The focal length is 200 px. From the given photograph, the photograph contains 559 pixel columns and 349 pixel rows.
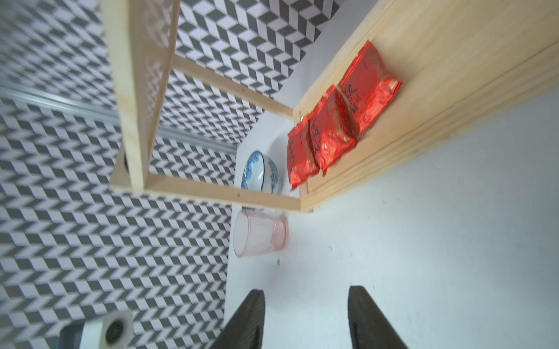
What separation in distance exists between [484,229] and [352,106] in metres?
0.145

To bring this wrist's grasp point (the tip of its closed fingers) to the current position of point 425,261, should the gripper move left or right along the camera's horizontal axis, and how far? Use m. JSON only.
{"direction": "right", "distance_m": 0.112}

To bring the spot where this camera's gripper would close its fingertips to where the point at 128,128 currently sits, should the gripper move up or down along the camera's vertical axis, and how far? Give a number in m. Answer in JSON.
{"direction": "up", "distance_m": 0.082}

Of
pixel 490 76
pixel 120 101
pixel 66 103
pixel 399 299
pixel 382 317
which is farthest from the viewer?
pixel 66 103

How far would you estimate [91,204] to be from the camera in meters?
0.514

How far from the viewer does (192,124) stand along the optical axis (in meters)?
0.657

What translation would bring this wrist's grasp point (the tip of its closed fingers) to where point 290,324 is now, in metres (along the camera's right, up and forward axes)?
(-0.003, -0.148, 0.195)

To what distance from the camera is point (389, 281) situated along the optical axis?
0.185m

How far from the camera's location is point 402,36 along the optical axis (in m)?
0.188

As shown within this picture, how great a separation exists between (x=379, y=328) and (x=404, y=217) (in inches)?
5.57

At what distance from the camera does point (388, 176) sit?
20.2 cm

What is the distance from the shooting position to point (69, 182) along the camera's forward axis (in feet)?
1.641

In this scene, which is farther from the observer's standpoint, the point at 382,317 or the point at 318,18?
the point at 318,18

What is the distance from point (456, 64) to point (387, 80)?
0.048 meters

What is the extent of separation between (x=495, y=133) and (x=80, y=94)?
85.2 centimetres

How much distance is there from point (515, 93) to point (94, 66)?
724 millimetres

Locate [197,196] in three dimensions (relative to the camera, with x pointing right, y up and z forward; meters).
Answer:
(-0.102, -0.015, 0.212)

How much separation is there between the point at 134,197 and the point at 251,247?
0.476 metres

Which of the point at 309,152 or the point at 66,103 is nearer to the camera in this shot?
the point at 309,152

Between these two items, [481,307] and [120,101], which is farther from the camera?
[481,307]

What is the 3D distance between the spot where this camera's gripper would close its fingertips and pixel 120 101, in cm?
13.2

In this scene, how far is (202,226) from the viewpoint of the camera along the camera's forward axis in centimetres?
65.6

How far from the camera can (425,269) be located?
6.40 inches

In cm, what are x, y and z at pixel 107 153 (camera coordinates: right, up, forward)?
(-52.5, 7.4, 55.6)

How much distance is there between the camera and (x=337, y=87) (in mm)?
244

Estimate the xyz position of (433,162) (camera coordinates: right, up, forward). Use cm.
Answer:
(12.4, 1.6, 17.0)

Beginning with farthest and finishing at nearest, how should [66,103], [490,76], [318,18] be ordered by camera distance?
[66,103], [318,18], [490,76]
